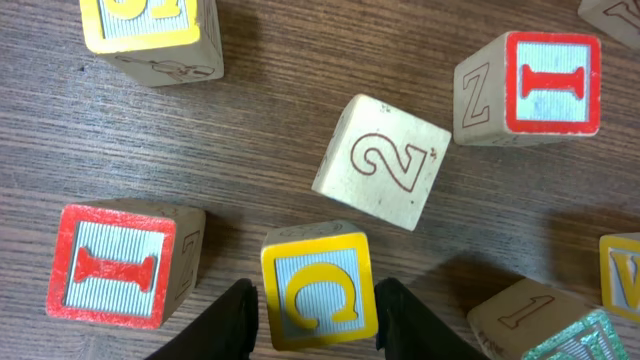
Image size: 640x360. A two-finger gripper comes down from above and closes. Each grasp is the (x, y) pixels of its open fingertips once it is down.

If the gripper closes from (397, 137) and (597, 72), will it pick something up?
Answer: No

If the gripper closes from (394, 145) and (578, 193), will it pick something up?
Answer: No

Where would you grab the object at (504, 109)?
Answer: [[455, 36], [546, 169]]

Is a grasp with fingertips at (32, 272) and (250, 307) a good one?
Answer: Yes

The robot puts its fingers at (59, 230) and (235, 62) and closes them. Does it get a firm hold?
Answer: No

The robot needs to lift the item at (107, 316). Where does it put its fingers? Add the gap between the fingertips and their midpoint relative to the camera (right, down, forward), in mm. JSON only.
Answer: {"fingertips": [[67, 343], [240, 167]], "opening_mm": 81, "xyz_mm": [-55, 24, 108]}

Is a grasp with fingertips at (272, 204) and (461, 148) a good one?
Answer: No

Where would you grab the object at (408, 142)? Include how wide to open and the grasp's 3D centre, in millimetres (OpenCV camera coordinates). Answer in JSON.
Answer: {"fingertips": [[298, 137], [435, 194]], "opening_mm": 53, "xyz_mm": [16, -5, 115]}

